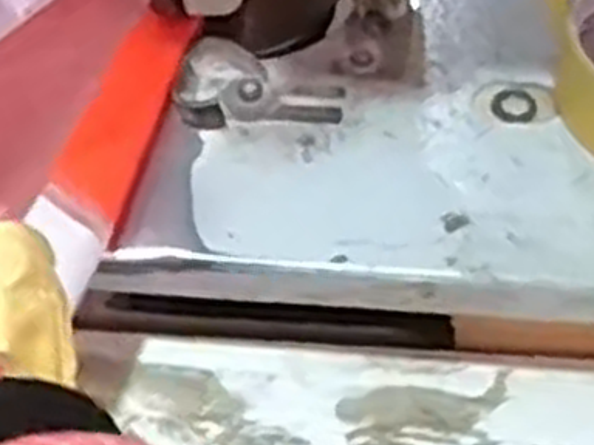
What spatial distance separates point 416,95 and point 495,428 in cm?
10.9

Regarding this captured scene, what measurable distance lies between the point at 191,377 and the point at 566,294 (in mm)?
124

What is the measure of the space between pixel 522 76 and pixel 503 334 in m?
0.08

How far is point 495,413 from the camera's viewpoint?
0.36 m

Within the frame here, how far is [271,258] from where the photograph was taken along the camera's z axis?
13.52 inches

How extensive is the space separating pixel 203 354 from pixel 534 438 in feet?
0.36

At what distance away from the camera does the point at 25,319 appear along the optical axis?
227mm

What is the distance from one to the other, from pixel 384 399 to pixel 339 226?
61 millimetres

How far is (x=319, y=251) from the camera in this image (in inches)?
13.48

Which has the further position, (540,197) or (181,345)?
(181,345)

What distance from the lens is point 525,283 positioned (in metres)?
0.33

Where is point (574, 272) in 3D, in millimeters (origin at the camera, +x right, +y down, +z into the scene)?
(79, 14, 332)

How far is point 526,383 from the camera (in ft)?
1.22

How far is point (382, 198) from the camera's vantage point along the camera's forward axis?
0.35m

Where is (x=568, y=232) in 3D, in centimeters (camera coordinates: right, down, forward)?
(7.9, 0.3, 34.0)

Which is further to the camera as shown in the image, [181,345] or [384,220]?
[181,345]

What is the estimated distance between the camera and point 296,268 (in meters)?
0.34

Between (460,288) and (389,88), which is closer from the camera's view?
(460,288)

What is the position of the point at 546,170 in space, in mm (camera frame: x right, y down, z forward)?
(76, -16, 356)

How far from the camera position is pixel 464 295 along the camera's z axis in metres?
0.34

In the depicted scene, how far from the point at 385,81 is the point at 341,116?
21 mm
